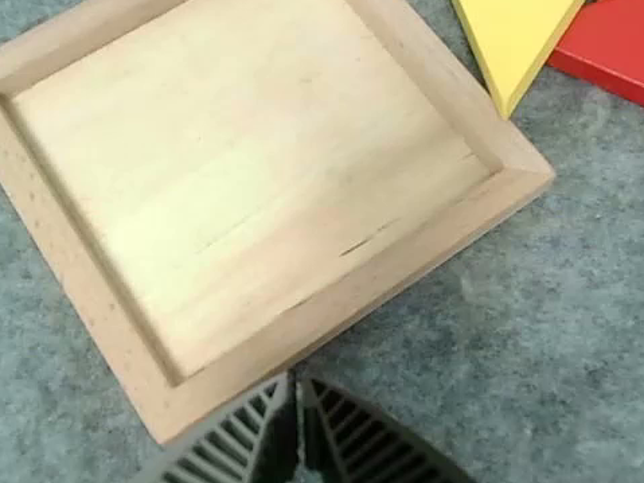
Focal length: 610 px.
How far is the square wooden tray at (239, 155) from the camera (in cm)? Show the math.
Physical size ≈ 11.9 cm
Edge pixels: (50, 263), (427, 29)
Size in pixels = √((427 − 50)² + (263 − 29)²) = 444 px
Depth = focal length × physical size ÷ size in pixels = 610 × 11.9 ÷ 444 = 16.3 cm
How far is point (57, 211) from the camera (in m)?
0.159
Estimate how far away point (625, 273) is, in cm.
16.2
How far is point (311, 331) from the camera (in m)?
0.150
